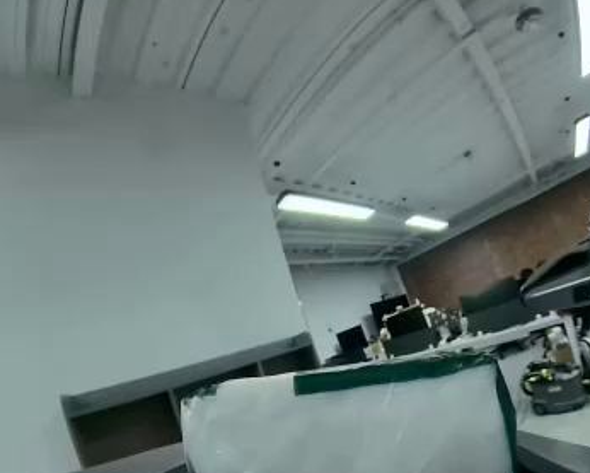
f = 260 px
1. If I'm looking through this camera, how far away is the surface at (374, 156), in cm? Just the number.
285.3
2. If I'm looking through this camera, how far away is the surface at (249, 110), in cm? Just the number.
197.7
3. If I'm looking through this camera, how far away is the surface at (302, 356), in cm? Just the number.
108.6
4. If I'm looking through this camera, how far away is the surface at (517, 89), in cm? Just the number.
208.8
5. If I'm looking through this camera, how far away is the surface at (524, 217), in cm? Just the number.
411.4
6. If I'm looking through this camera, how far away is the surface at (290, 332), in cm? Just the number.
117.7
